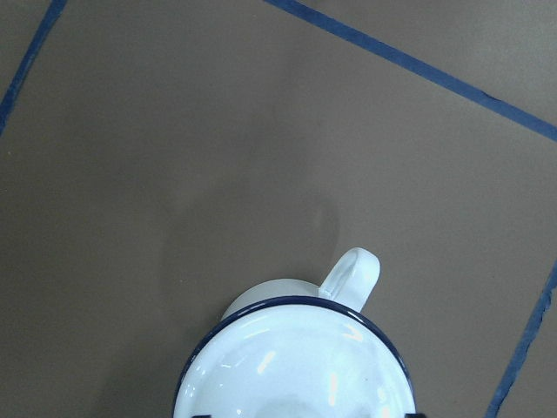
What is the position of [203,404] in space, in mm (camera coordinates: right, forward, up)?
(-33, 175, -84)

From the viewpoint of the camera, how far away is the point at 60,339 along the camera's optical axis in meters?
0.27

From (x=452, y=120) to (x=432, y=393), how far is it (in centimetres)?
19.0

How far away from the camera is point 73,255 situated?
0.903 ft

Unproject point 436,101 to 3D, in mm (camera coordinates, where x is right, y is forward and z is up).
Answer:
(111, 283, 77)

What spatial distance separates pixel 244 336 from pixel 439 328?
0.17 metres

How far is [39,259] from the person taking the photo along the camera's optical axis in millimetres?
274

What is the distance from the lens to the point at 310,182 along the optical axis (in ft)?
0.92

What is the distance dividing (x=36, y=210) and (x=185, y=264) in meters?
0.11

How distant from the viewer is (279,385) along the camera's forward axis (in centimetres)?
17.2

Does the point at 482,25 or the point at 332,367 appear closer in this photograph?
the point at 332,367

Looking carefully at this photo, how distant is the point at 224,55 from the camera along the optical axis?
0.28 m

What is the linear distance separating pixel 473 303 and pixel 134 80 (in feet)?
0.93

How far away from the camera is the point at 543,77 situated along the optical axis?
28.5 cm

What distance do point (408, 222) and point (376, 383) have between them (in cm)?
13.5

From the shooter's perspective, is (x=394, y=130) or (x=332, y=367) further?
(x=394, y=130)

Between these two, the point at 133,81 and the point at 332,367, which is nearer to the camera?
the point at 332,367

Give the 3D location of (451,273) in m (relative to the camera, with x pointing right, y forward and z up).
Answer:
(0.120, 0.282, -0.043)

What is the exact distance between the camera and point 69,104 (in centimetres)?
27.9

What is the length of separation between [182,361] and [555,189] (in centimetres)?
28.7

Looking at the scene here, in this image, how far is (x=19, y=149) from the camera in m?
0.28
